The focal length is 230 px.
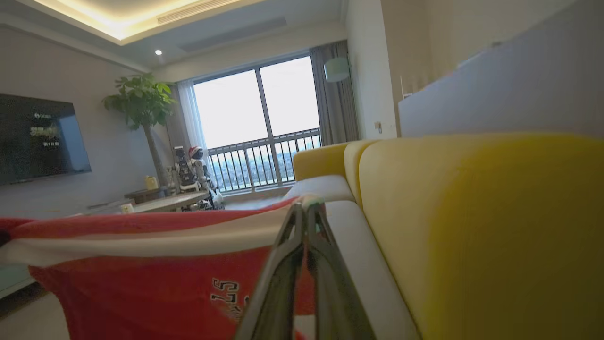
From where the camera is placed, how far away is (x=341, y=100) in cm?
305.7

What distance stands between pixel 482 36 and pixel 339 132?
7.114ft

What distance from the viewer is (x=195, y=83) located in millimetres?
3311

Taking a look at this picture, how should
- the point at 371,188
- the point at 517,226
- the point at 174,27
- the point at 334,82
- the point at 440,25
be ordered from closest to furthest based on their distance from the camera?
the point at 517,226 < the point at 371,188 < the point at 440,25 < the point at 174,27 < the point at 334,82

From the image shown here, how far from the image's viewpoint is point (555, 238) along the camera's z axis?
0.902 ft

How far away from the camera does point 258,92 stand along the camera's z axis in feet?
10.775

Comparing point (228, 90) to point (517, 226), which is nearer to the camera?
point (517, 226)

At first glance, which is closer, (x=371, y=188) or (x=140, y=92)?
(x=371, y=188)

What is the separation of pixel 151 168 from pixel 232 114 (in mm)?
1261

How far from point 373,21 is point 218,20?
66.78 inches

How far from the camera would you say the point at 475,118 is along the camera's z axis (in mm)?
696

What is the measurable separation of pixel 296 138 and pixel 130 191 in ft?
6.825

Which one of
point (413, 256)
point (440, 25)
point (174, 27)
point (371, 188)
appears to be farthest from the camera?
point (174, 27)

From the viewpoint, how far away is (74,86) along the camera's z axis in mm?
2176

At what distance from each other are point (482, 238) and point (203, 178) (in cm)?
257.4

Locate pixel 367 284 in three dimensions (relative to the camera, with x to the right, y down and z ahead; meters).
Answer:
(0.167, 0.297, 0.595)

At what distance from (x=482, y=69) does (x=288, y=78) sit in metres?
2.832

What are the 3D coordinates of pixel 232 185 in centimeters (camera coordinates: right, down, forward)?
(-101.9, 26.1, 347.0)

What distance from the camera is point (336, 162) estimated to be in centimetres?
233.0

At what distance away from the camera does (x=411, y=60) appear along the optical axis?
1.428 m

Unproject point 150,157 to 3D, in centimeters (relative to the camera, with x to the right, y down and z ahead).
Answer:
(-188.7, -12.7, 288.9)

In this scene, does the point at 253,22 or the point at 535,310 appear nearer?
the point at 535,310

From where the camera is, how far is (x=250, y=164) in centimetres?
341.0
